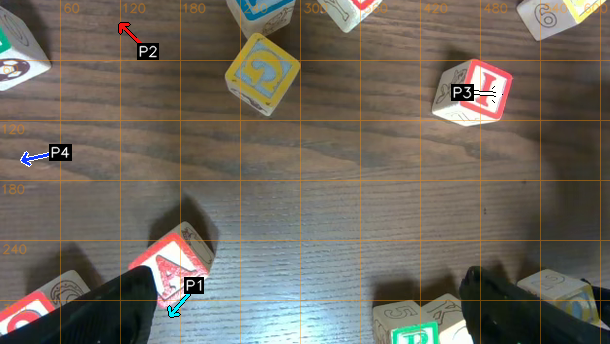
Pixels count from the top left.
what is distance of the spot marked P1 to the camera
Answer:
Estimated at 191 mm.
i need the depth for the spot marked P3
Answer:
Around 190 mm.
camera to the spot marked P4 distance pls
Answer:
176 mm.
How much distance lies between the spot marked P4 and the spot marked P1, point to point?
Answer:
Just about 122 mm.
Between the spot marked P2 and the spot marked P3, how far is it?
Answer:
Looks like 230 mm.
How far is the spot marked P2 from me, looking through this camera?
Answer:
Close to 182 mm.
